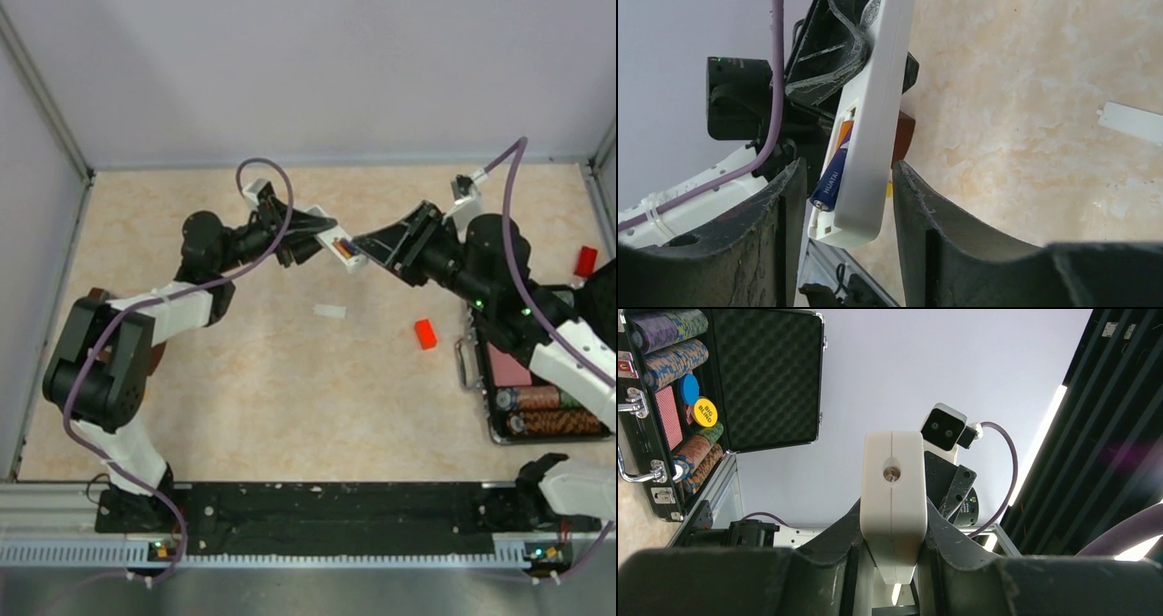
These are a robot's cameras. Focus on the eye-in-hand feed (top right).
What is the separation between the fingertips and the remote seen at column 872, row 105? Report lengths in cm.
Answer: 3.2 cm
If I wanted my jaws lined up with the blue battery seen at column 829, row 181, how far would I slide sideways? Report lengths in cm.
Answer: left: 0.8 cm
